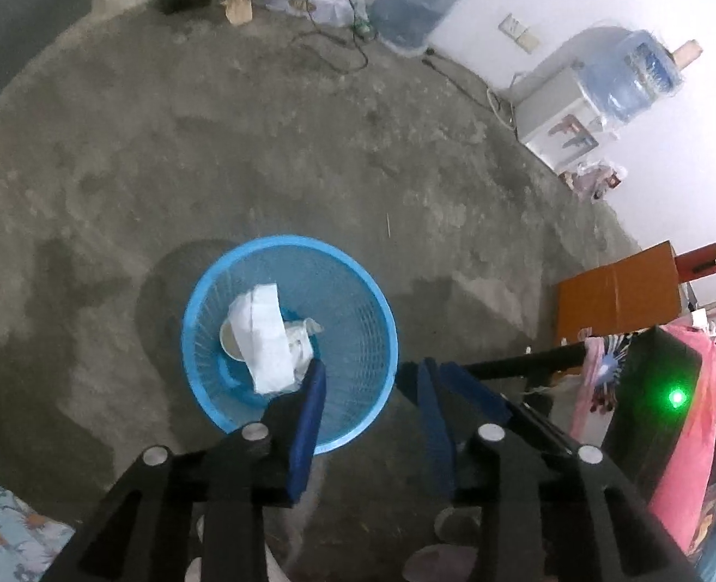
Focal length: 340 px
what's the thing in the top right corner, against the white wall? It's a white water dispenser with a clear blue bottle on it.
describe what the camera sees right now A gripper is over a blue plastic basket with some white trash in it on a bare grey floor, with a water dispenser by the wall and a cardboard box off to the right.
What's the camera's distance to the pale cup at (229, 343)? 0.424 m.
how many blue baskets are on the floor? Just one
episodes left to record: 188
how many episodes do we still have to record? 188 episodes
